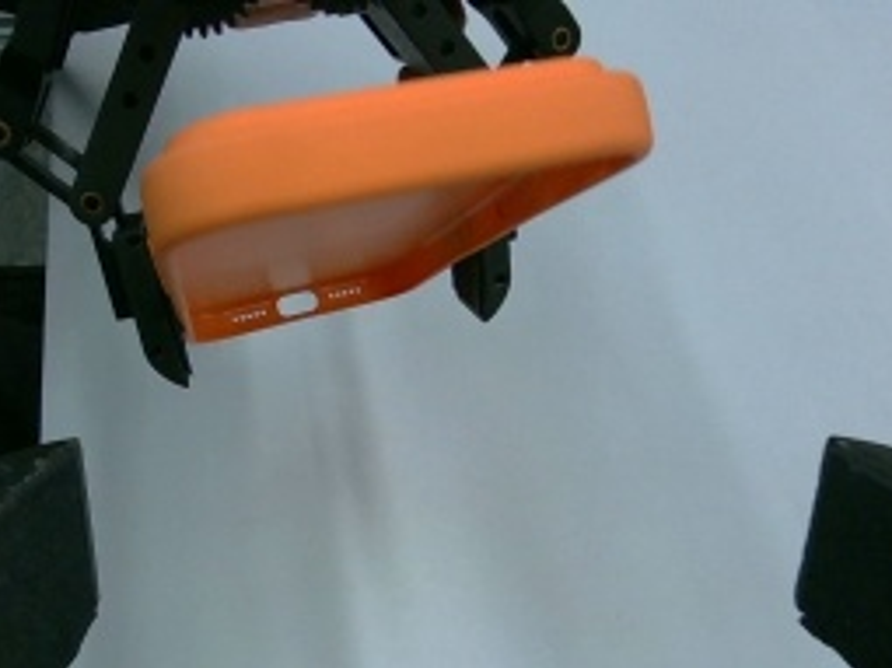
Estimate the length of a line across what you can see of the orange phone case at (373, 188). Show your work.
True size ≈ 7.1 cm
Edges: (153, 244), (648, 120)
Size in the image = √((648 − 153)² + (244 − 120)²) = 510 px
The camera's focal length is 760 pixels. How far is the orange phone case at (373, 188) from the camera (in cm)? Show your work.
Distance from the camera = focal length × true size / size in the image = 760 × 7.1 / 510 = 10.6 cm
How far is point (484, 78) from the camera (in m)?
0.102
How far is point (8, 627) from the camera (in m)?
0.073
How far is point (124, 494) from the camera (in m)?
0.266
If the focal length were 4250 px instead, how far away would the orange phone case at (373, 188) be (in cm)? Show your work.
Distance from the camera = focal length × true size / size in the image = 4250 × 7.1 / 510 = 59.2 cm
